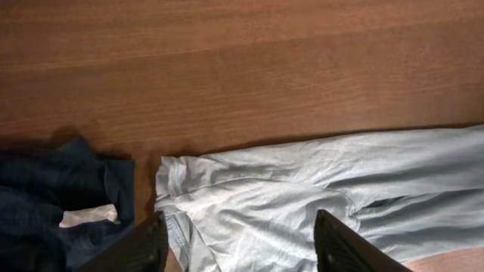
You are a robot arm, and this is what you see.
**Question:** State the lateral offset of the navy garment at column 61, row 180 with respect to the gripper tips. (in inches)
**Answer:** Looks like 7.8 inches to the left.

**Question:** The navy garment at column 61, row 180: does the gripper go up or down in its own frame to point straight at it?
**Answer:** It's down.

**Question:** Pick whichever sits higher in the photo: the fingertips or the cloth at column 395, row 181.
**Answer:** The cloth at column 395, row 181 is higher in the photo.

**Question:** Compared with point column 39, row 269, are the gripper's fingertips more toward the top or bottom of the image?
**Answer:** The gripper's fingertips are closer to the top edge than point column 39, row 269.

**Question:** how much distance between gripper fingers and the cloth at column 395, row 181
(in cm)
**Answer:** The cloth at column 395, row 181 is 32.8 centimetres away.

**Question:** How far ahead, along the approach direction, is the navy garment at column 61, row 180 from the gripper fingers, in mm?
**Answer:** Still 147 millimetres.

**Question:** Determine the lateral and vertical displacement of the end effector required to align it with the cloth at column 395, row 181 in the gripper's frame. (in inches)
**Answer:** It's 8.4 inches to the right and 5.3 inches down in the gripper's frame.

